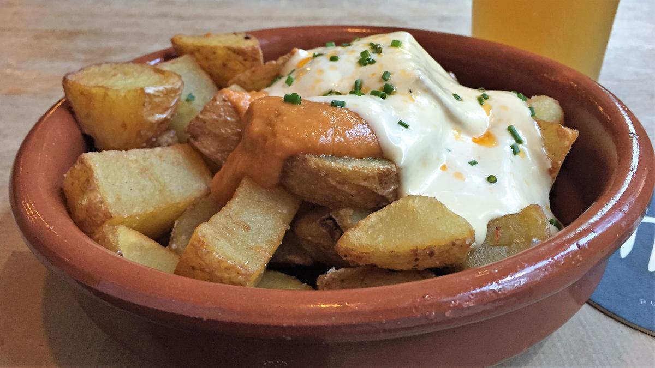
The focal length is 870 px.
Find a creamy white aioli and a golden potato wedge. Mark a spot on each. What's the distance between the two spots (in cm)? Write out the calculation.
Creamy white aioli: at (433, 127), depth: about 22.6 cm
Golden potato wedge: at (134, 188), depth: about 22.4 cm
Gap across the image: about 7.8 cm
Depth gap = 22.6 - 22.4 = 0.2 cm
Distance = sqrt(gap across the image^2 + depth gap^2) = sqrt(7.8^2 + 0.2^2) = 7.8 cm
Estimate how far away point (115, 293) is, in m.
0.18
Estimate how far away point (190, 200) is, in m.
0.23
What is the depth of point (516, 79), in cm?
27.3
